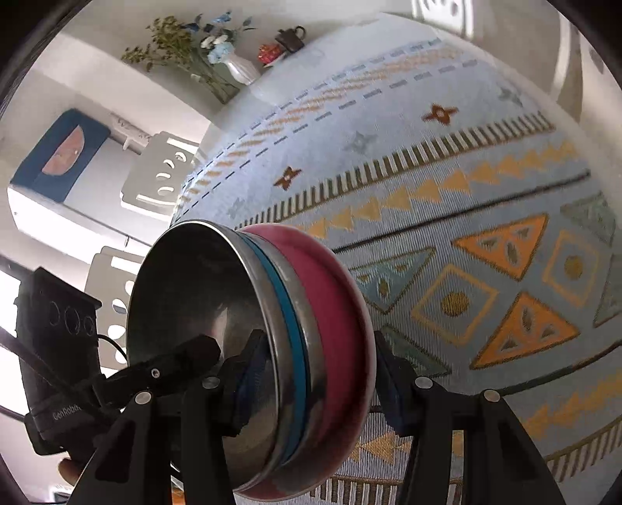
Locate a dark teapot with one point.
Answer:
[290, 38]

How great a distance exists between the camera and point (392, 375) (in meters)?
0.079

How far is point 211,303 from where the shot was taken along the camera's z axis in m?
0.150

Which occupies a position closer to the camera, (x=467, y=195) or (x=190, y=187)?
(x=467, y=195)

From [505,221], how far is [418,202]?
0.073 m

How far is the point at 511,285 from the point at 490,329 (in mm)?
33

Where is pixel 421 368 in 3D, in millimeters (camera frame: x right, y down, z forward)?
(71, 60, 138)

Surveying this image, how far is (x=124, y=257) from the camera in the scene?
501 mm

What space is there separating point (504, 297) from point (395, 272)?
0.271ft

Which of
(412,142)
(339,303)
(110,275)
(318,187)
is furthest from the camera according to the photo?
(110,275)

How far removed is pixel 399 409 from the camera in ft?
0.217

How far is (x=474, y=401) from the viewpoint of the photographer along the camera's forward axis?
63mm

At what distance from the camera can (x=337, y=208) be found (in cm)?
22.2

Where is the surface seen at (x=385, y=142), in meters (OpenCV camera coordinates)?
(0.074, -0.139, 0.214)

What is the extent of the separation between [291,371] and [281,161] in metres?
0.305

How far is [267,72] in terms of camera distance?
63.0 centimetres

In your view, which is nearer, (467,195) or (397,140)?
(467,195)

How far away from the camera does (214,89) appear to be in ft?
2.242

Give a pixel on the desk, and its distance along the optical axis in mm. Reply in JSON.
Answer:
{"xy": [446, 163], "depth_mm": 168}
